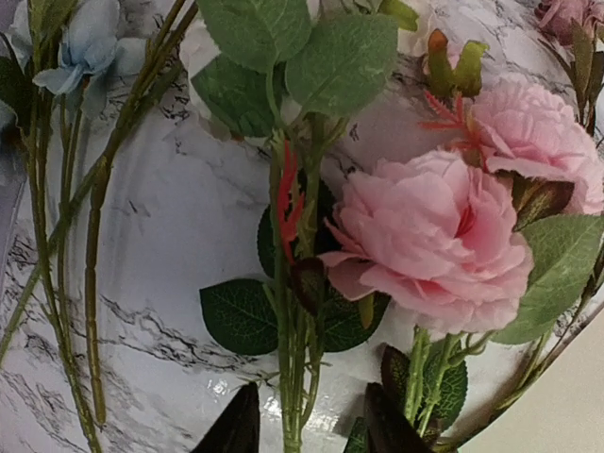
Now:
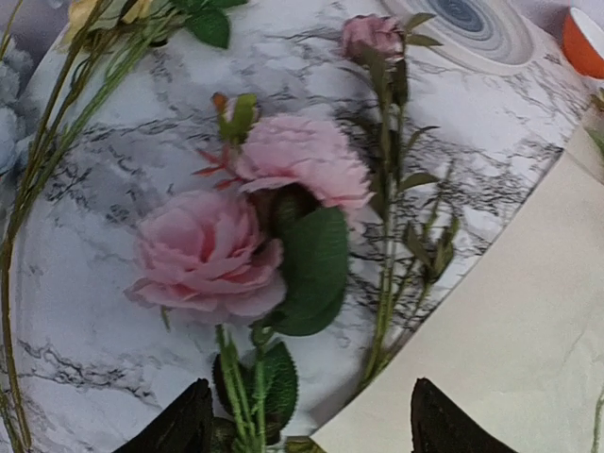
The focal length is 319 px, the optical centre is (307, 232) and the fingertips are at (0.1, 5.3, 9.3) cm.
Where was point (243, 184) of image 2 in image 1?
[491, 157]
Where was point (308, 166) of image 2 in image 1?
[579, 163]
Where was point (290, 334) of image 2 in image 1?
[497, 341]
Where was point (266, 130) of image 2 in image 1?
[528, 101]
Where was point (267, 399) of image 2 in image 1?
[436, 404]
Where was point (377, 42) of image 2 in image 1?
[585, 26]
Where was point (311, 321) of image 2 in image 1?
[527, 332]
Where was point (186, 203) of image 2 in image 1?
[441, 169]
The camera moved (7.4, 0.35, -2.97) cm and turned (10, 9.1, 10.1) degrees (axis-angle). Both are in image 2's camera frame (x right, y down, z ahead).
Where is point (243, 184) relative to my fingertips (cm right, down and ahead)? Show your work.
Same point in image 1: (491, 157)
Lens distortion: too large to triangulate
Estimated depth ≈ 14.1 cm
Right of the camera = (x - centre x) · depth / focal length = (243 - 307) · 14.1 / 319 = -2.8 cm
Down from the camera = (y - centre y) · depth / focal length = (184 - 232) · 14.1 / 319 = -2.1 cm
Offset = (right, down, depth) - fingertips = (-2.8, -2.1, 14.1) - (0.1, 5.3, 9.3) = (-2.9, -7.4, 4.8) cm
Would the fingertips close on that exact spot? no
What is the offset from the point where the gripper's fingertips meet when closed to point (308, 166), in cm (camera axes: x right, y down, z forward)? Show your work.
Same point in image 1: (579, 163)
Lens distortion: too large to triangulate
Estimated depth ≈ 12.6 cm
Right of the camera = (x - centre x) · depth / focal length = (308 - 307) · 12.6 / 319 = 0.0 cm
Down from the camera = (y - centre y) · depth / focal length = (166 - 232) · 12.6 / 319 = -2.6 cm
Offset = (right, down, depth) - fingertips = (0.0, -2.6, 12.6) - (0.1, 5.3, 9.3) = (-0.1, -7.9, 3.3) cm
Would the fingertips close on that exact spot? no
